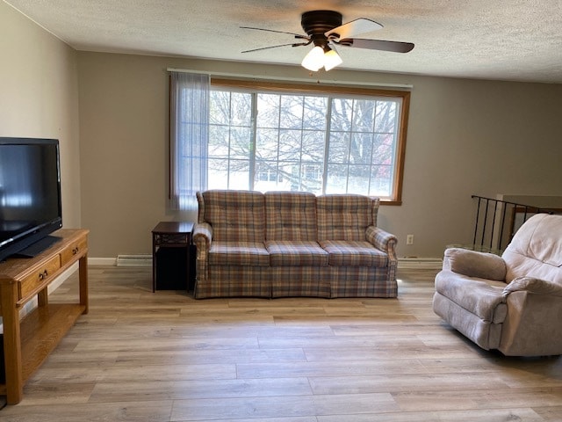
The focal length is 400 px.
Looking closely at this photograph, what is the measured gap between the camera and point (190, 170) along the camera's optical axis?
4285 mm

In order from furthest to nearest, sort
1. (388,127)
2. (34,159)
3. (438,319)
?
(388,127) → (438,319) → (34,159)

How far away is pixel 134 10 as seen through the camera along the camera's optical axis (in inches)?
108

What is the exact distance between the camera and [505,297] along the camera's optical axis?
2.61 metres

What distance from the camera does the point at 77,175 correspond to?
4.18 metres

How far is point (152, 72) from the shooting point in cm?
419

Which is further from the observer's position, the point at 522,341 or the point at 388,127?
the point at 388,127

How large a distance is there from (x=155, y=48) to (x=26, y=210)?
2.15 meters

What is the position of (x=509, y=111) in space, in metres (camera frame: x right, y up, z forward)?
(2.75, 1.20, 4.77)

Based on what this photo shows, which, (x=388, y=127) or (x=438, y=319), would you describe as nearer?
(x=438, y=319)

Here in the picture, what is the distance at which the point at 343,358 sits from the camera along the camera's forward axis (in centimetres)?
265

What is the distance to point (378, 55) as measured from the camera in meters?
3.77

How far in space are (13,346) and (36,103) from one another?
2108mm

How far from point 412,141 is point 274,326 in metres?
2.85

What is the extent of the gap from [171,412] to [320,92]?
355cm

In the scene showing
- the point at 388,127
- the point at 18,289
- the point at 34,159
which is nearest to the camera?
the point at 18,289

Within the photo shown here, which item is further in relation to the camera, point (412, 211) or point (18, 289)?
point (412, 211)

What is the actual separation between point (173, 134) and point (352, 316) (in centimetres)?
259

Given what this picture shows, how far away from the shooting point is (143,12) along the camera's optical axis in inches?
110

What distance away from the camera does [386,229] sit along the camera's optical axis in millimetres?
4805

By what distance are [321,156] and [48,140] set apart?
282 centimetres

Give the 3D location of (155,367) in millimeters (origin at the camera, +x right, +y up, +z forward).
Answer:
(-771, -960, 2447)

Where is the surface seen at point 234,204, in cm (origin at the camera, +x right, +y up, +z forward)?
(-49, 7, 411)
